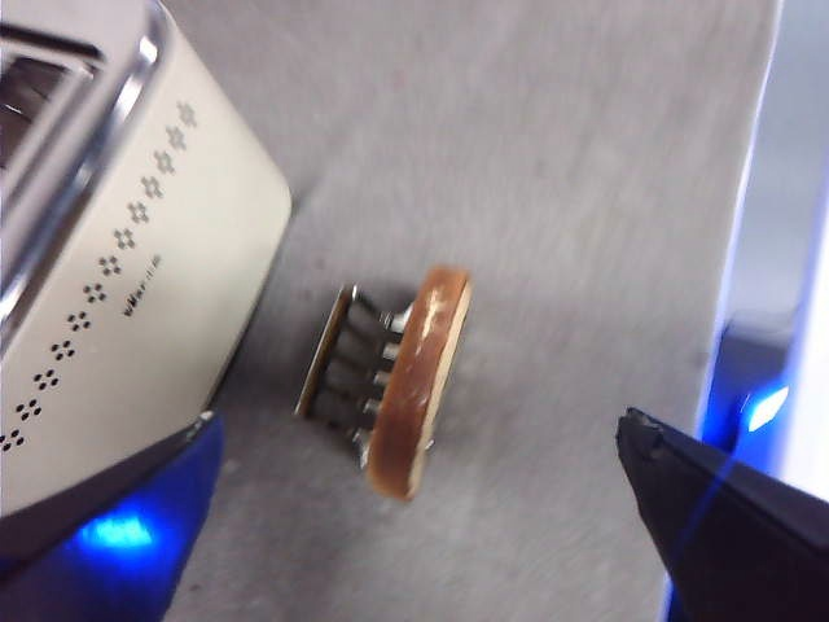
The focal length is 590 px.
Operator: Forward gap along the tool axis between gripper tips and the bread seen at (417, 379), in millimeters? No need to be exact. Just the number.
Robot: 96
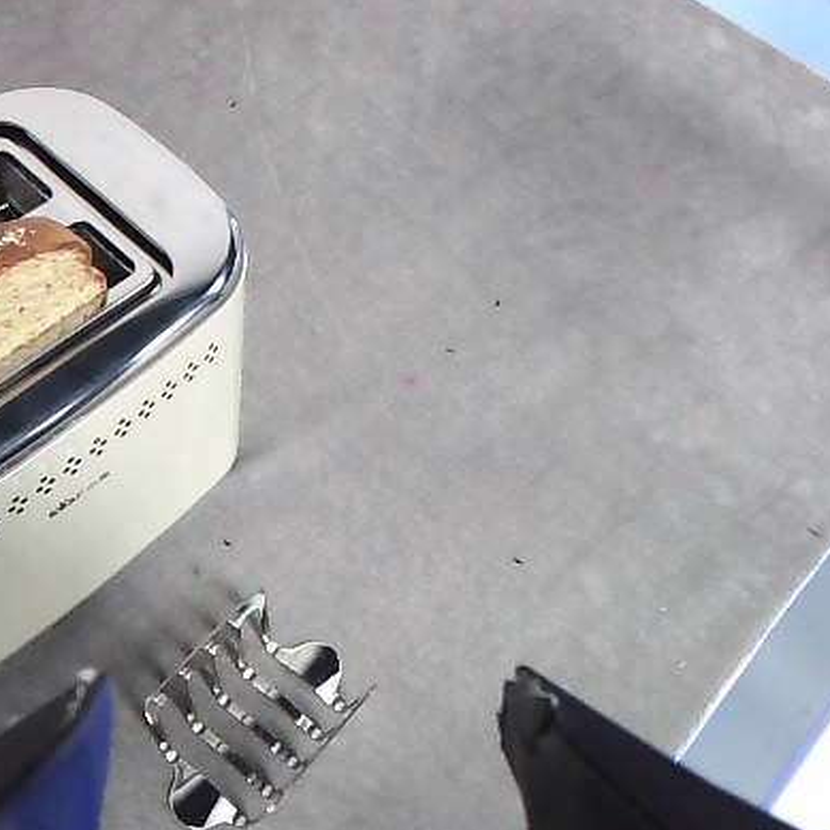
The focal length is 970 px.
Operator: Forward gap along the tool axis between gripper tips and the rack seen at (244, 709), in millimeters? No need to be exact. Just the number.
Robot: 321
